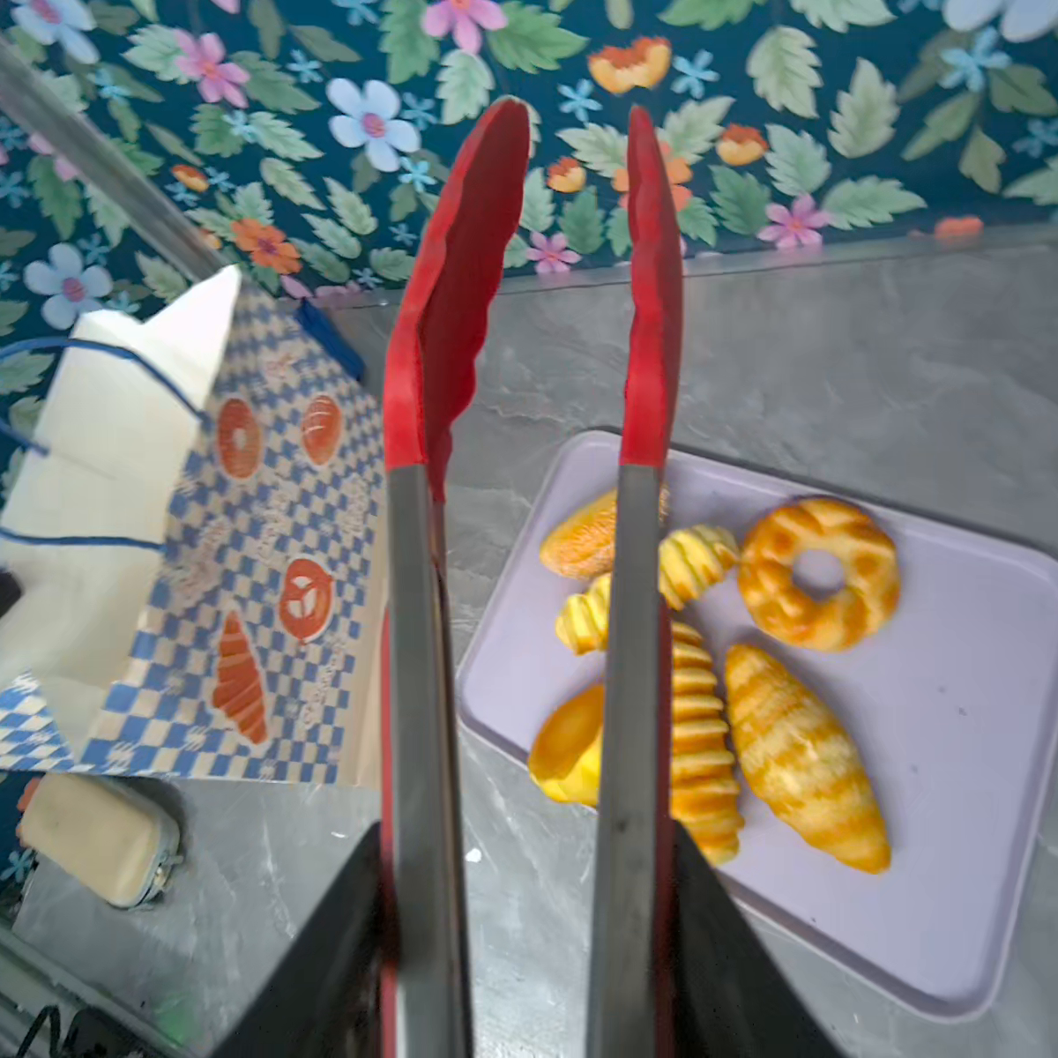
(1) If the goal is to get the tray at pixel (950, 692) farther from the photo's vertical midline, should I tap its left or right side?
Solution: Left.
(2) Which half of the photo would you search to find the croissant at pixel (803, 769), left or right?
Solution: Right.
